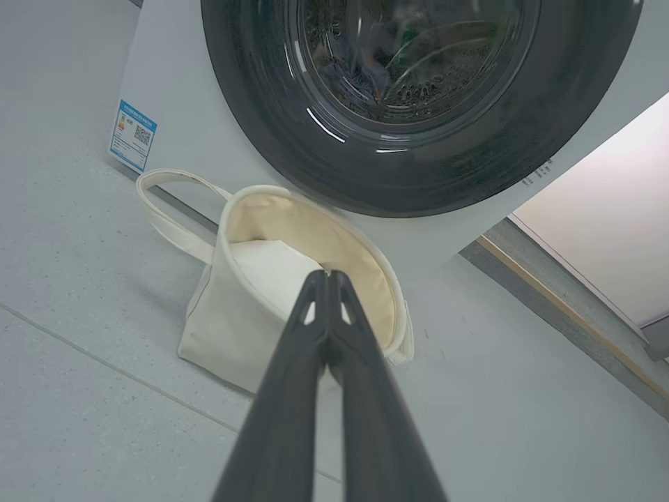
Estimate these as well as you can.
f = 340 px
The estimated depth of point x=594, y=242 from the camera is 63.1 in.
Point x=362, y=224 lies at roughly 23.6 in from the camera.
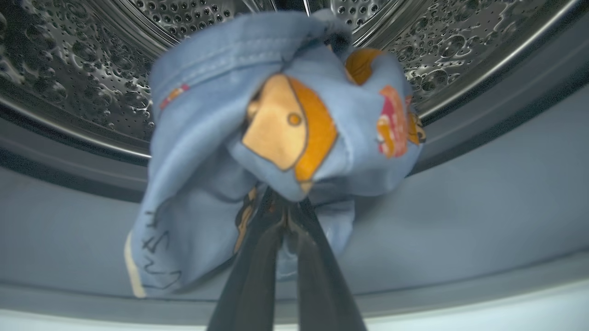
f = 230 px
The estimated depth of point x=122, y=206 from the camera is 5.6 in.
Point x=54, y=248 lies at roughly 4.2 in from the camera.
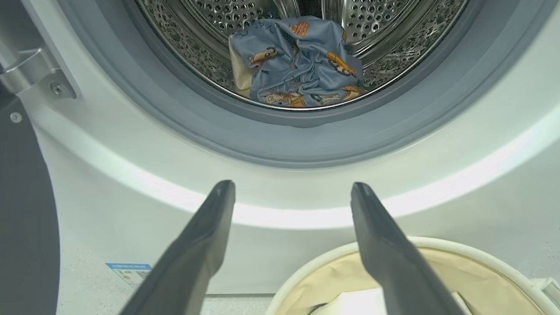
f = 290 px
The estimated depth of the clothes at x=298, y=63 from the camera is 13.9 in.
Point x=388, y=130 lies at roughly 10.1 in from the camera.
